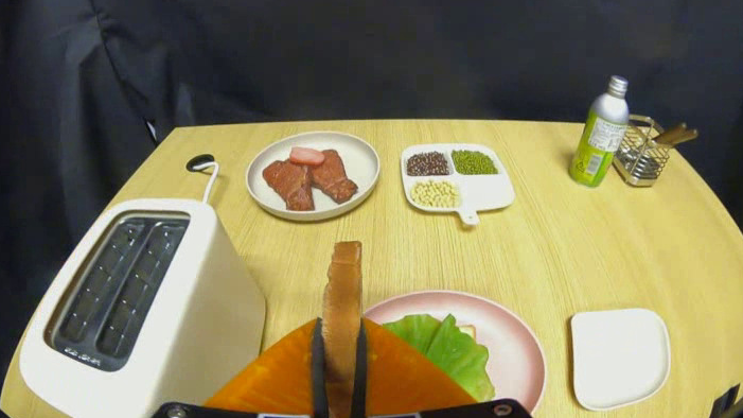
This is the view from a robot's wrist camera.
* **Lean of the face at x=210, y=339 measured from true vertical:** 0°
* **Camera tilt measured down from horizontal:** 45°
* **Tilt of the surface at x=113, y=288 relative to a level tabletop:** 8°
